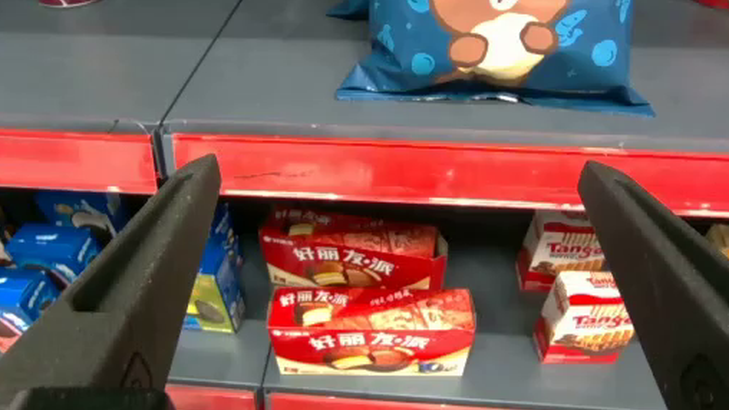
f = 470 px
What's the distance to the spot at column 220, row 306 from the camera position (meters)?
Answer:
It's roughly 0.638 meters from the lens.
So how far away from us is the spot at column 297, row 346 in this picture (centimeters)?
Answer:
It's roughly 59.1 centimeters from the lens.
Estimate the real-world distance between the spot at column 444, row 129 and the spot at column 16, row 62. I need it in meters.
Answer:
They're about 0.353 meters apart.
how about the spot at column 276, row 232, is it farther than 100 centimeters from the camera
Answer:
No.
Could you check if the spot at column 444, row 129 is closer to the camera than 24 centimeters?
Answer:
No.
